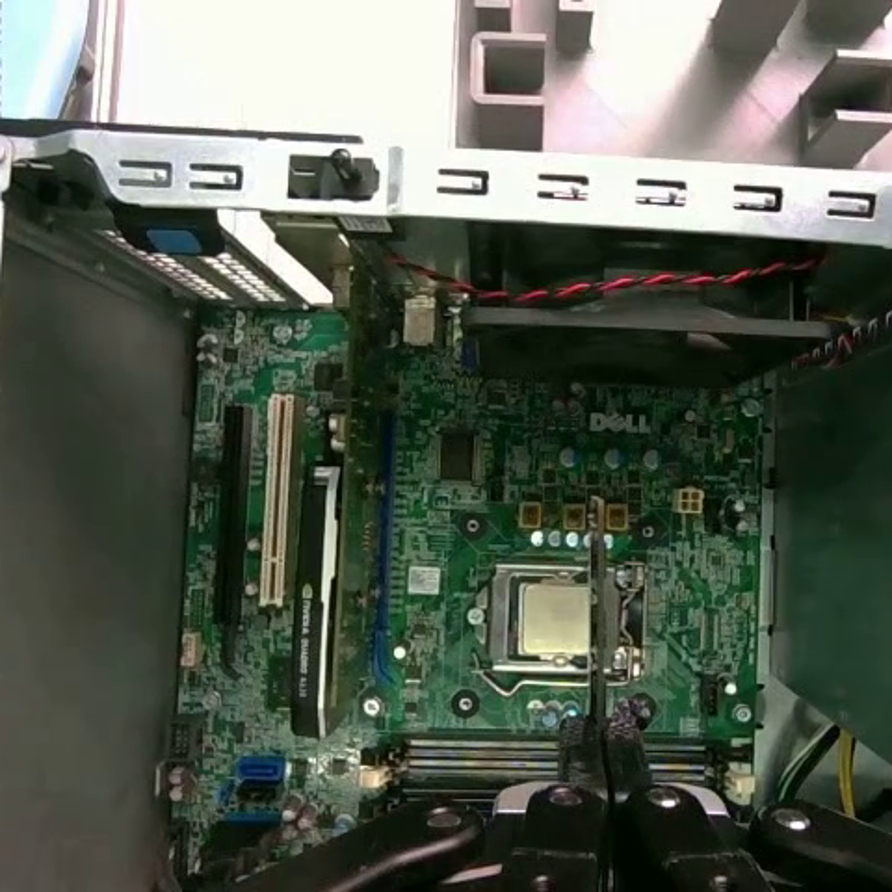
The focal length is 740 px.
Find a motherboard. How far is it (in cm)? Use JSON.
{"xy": [396, 506], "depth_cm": 31.4}
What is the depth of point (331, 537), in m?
0.242
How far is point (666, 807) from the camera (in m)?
0.116
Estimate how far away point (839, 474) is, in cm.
26.6
